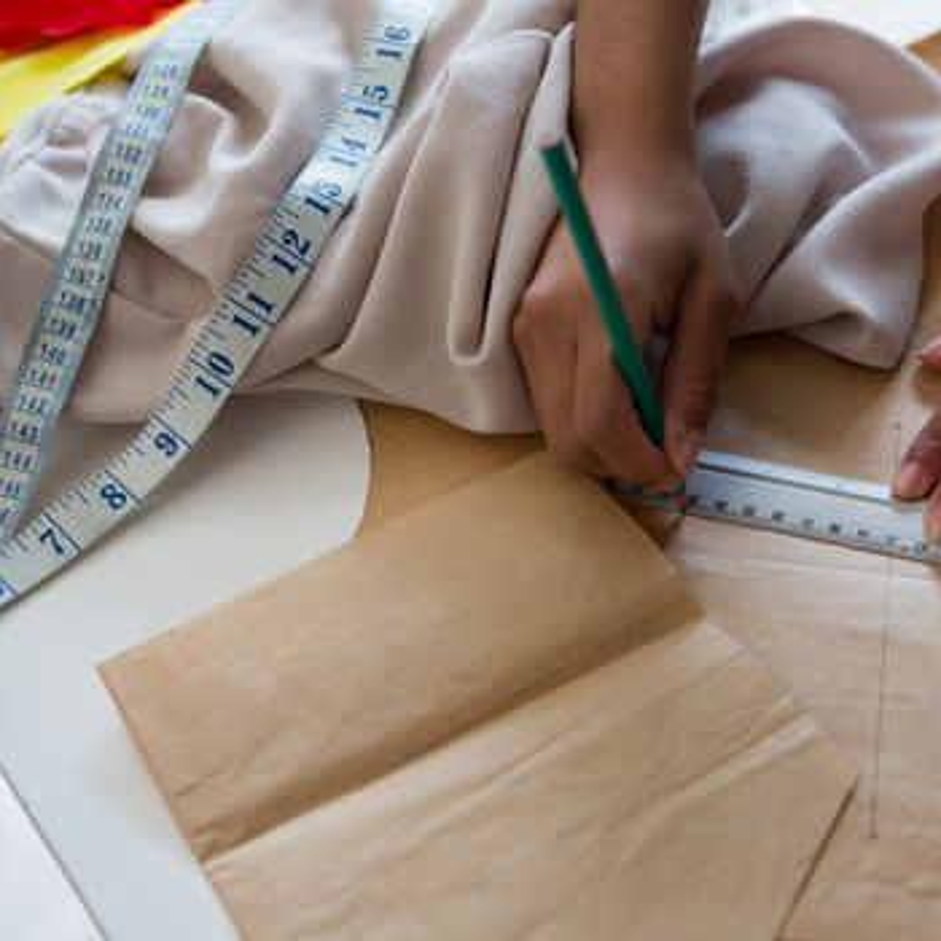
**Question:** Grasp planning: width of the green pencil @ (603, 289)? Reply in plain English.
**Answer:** It measures about 0.8 centimetres.

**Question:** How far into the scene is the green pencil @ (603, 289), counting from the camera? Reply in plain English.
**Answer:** I'd say 73.2 centimetres.

